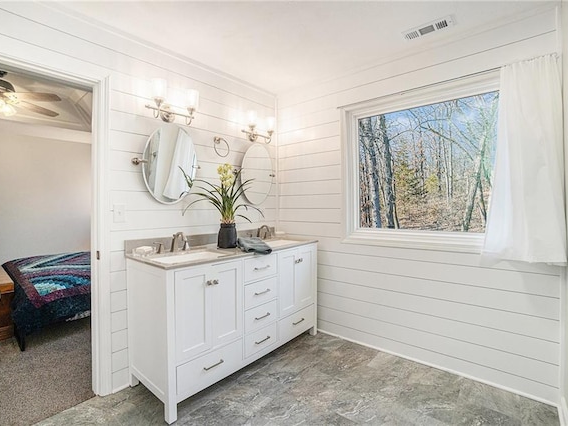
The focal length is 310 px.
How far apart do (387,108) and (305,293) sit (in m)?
1.79

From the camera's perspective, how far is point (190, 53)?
96.3 inches

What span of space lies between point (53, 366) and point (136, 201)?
4.92 feet

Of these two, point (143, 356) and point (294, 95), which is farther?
point (294, 95)

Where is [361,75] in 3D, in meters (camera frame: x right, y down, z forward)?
(0.68, -1.21, 2.77)

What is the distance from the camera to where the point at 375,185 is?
2909 mm

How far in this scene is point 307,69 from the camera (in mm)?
2796

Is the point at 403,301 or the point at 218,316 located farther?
the point at 403,301

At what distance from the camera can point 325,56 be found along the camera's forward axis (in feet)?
8.44

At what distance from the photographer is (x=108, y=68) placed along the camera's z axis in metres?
2.07

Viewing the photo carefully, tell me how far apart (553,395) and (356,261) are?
1494 mm

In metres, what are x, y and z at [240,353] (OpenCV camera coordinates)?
(-0.31, 1.01, 2.23)

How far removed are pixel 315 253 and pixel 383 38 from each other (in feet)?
6.07

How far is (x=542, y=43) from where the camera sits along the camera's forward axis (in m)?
2.02

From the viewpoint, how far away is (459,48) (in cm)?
230

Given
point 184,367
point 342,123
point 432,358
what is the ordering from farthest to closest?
point 342,123
point 432,358
point 184,367

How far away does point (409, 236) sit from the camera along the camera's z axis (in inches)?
105

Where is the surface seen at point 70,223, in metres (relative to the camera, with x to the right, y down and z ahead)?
(-3.57, 0.18, 5.08)

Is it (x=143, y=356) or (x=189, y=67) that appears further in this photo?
(x=189, y=67)

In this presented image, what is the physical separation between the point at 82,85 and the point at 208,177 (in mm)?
1099

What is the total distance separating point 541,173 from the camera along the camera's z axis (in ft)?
6.33

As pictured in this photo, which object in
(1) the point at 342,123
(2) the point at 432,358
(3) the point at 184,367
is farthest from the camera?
(1) the point at 342,123

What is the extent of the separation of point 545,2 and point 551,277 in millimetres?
1677
